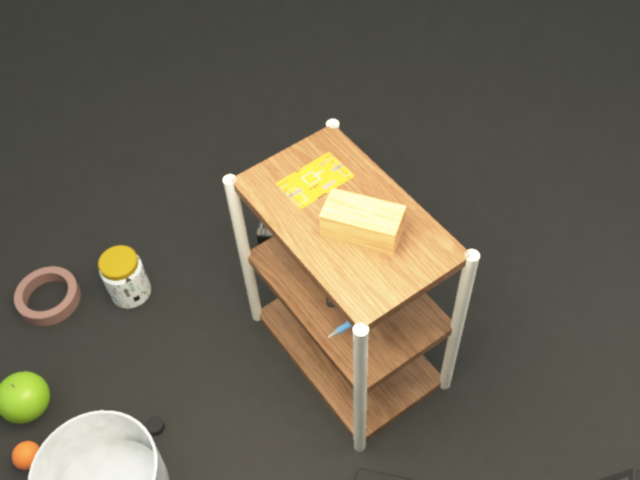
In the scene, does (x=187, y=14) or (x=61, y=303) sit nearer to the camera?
(x=61, y=303)

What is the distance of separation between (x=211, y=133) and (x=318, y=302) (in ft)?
1.92

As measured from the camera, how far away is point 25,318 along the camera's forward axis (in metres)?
1.23

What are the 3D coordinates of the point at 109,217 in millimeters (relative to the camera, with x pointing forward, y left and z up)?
(1366, 386, 41)

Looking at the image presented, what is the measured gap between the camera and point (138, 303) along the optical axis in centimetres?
123.8

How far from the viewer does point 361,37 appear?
1.65 meters

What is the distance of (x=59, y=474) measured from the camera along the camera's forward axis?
1.07m

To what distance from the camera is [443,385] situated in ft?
3.70

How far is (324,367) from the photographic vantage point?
1150mm

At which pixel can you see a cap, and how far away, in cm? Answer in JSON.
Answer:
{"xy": [155, 425], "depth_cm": 110.5}

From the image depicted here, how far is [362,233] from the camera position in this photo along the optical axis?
0.86 meters

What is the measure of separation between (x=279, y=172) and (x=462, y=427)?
0.47m

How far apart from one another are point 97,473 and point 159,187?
21.53 inches

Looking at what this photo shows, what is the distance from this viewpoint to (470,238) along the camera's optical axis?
1306mm

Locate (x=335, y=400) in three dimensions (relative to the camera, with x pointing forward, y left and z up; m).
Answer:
(1.117, -0.023, -0.241)

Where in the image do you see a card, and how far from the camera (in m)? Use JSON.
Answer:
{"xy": [314, 180], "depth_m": 0.946}

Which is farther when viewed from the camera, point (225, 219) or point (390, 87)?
point (390, 87)

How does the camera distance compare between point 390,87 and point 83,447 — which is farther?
point 390,87

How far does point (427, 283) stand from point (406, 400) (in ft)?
1.07
